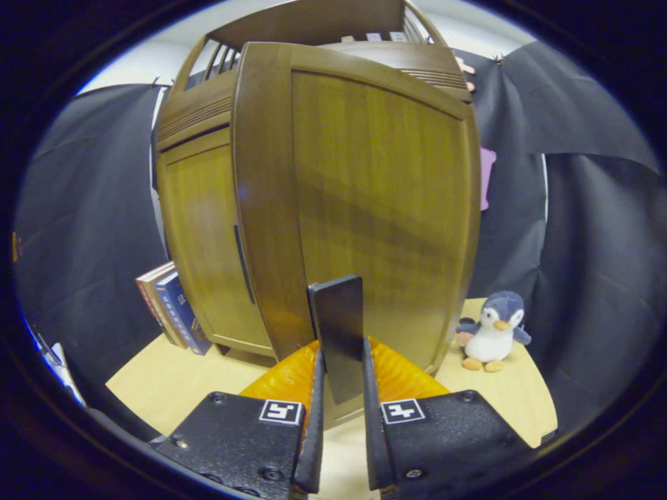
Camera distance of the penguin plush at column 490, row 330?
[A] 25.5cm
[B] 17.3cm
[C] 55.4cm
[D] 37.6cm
[D]
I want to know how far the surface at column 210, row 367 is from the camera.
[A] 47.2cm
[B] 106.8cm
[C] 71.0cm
[A]
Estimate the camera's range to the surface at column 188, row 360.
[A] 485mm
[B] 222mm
[A]
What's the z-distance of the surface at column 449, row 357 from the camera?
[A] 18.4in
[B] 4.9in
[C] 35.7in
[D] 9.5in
[A]
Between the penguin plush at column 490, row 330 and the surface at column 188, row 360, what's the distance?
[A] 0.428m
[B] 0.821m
[B]
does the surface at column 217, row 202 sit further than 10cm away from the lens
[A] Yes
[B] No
[A]
